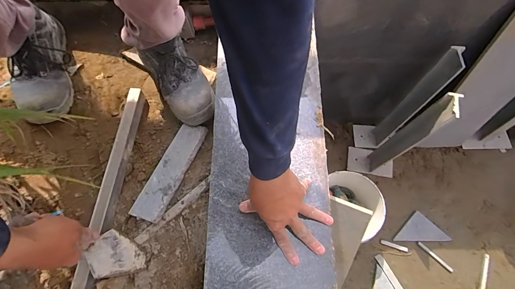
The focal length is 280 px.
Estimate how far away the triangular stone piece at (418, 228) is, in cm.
145.7
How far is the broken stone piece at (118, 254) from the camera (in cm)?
52.7
